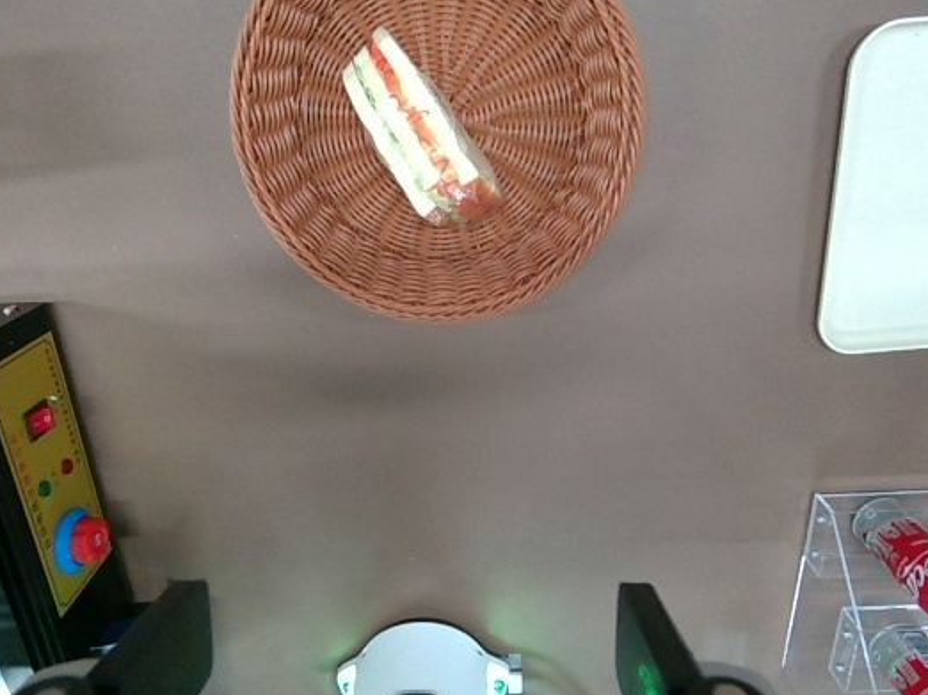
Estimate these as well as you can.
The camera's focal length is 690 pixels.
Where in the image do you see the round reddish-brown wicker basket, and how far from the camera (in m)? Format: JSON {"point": [306, 201], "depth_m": 0.537}
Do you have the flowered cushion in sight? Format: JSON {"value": false}
